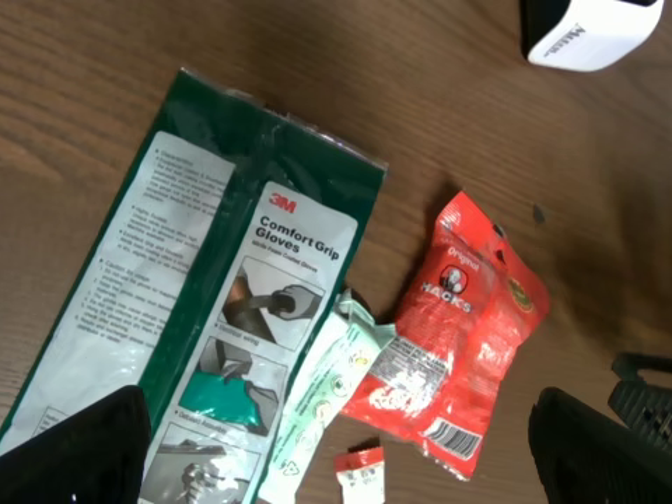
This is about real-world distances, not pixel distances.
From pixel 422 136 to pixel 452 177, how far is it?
0.038 meters

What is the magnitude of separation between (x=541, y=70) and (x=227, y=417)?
359 mm

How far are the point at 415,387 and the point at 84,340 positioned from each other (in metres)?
0.190

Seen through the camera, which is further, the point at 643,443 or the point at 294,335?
the point at 294,335

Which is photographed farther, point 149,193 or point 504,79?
point 504,79

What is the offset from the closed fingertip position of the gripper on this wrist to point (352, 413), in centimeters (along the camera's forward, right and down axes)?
(19.3, 1.1, 6.9)

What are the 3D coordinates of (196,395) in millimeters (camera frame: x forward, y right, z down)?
(237, -73, 75)

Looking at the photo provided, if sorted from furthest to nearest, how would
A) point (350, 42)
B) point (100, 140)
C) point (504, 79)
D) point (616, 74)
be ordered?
point (616, 74) → point (504, 79) → point (350, 42) → point (100, 140)

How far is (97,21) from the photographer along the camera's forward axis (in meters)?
0.261

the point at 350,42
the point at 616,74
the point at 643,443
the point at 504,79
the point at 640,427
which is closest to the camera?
the point at 643,443

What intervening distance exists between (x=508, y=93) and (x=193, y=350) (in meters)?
0.305

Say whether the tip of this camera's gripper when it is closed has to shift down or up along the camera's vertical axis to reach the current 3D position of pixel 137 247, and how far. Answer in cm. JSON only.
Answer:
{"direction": "up", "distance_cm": 3.7}

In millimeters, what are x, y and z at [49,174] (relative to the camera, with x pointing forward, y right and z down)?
(247, -157, -43)

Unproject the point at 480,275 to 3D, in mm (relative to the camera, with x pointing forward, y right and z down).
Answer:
(296, 94, 15)

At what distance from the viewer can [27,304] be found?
0.240m

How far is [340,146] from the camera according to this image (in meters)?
0.287

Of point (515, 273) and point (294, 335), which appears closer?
point (294, 335)

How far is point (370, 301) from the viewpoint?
0.310m

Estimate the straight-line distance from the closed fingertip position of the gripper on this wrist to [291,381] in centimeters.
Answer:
16.7

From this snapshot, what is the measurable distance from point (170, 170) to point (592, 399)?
37.0 centimetres

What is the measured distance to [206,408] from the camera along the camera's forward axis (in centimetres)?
23.7

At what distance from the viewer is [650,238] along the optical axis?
411 millimetres

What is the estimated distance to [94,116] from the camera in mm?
257

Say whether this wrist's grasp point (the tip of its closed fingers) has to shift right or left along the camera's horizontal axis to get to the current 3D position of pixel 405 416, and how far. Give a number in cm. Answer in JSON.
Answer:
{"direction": "right", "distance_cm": 4.4}

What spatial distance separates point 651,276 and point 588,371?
0.114 meters

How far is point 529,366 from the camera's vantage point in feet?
1.159

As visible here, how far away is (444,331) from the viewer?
0.929 feet
